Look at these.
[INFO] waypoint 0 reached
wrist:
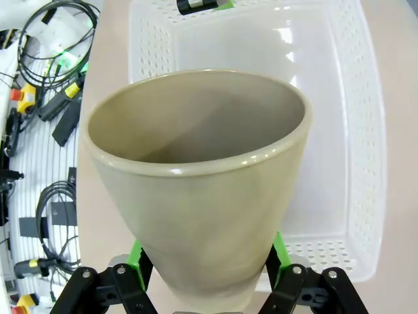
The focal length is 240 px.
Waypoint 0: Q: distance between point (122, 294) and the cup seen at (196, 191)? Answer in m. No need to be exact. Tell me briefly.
approx 0.06 metres
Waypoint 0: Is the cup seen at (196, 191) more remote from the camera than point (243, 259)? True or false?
False.
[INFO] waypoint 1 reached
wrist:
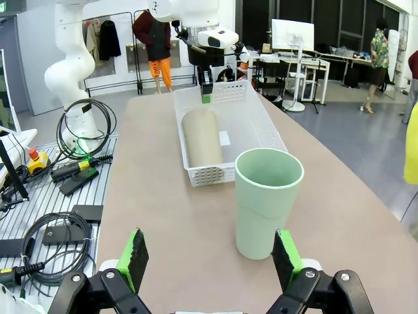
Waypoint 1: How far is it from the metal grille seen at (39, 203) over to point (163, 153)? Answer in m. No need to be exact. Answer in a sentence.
I get 0.48 metres.
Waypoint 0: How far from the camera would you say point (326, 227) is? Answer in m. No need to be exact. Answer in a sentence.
I'd say 0.24 metres.
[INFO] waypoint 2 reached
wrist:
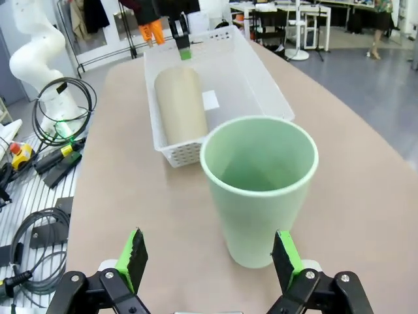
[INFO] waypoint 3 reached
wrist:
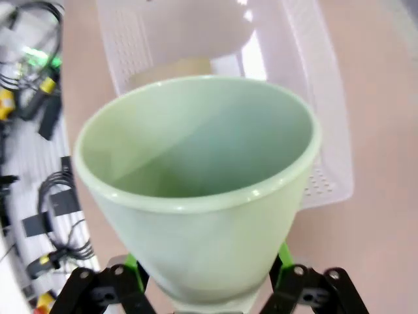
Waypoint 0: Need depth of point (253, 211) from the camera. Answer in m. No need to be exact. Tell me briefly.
Around 0.07 metres.
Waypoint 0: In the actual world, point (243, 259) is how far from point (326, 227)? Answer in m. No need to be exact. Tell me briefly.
0.20 metres or so.
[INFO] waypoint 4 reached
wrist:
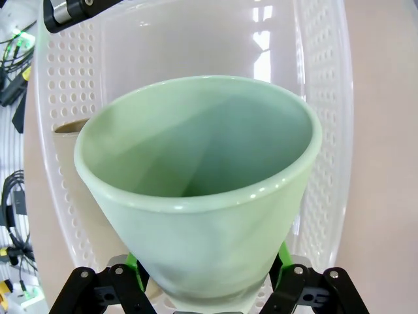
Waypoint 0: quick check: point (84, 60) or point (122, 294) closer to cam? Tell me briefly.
Going with point (122, 294).
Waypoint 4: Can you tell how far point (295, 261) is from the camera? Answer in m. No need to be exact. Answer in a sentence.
The camera is 0.11 metres from point (295, 261).
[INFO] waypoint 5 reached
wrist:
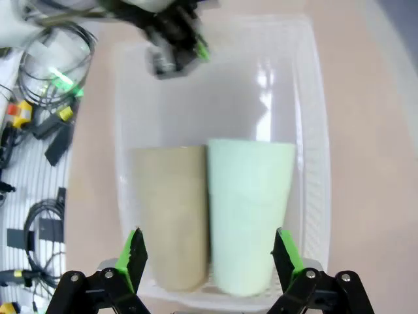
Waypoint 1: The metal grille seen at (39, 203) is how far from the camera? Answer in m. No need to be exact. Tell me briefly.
Estimated at 0.65 metres.
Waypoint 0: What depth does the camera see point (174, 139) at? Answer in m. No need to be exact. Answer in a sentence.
Its depth is about 0.13 metres.
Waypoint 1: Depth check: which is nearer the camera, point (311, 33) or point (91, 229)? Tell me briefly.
Point (91, 229), I think.
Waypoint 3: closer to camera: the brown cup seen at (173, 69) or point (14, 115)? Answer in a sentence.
That's the brown cup seen at (173, 69).
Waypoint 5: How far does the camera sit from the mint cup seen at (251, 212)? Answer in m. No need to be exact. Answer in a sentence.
The mint cup seen at (251, 212) sits about 0.20 metres away.
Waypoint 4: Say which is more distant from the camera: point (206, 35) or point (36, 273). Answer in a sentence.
Point (36, 273) is farther.
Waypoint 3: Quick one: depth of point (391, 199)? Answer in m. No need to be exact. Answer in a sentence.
I'd estimate 0.26 metres.
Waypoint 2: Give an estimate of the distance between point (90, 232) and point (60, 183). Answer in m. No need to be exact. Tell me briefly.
About 0.40 metres.
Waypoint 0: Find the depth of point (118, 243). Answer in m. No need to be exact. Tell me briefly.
0.31 metres from the camera.
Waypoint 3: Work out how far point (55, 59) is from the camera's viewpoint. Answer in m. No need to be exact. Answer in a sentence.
The camera is 0.52 metres from point (55, 59).
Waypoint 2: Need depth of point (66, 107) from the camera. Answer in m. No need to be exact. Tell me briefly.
Around 0.72 metres.
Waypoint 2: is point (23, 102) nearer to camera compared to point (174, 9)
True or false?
False.
